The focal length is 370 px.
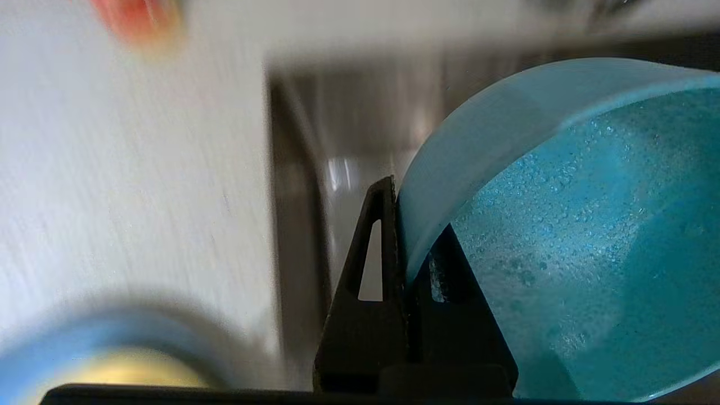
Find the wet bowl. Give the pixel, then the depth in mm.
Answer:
(563,237), 147 mm

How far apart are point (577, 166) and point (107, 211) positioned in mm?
313

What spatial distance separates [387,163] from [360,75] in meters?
0.152

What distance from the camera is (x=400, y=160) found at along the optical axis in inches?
18.31

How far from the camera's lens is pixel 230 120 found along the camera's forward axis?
308 mm

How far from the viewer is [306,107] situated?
0.362 meters

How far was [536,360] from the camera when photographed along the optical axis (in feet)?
0.470

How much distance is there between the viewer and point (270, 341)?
9.63 inches

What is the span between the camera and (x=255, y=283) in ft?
0.849

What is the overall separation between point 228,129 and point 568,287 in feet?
0.881

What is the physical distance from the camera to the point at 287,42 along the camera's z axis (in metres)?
0.337

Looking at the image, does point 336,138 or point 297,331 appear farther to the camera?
point 336,138

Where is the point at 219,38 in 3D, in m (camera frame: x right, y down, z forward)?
(-0.132, -0.159, 0.340)

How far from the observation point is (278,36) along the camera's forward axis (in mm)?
340

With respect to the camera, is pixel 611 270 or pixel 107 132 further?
pixel 107 132

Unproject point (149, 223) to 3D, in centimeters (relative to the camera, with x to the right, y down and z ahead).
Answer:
(-16.0, 1.2, 27.7)

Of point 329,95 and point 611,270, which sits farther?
point 329,95

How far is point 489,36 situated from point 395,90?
9.8 centimetres
